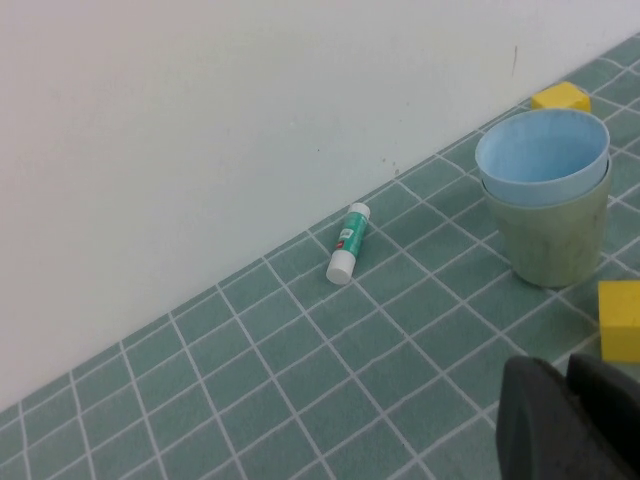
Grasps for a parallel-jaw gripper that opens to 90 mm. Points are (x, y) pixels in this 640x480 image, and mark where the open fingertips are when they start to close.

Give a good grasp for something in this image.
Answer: [[473, 191], [621, 166]]

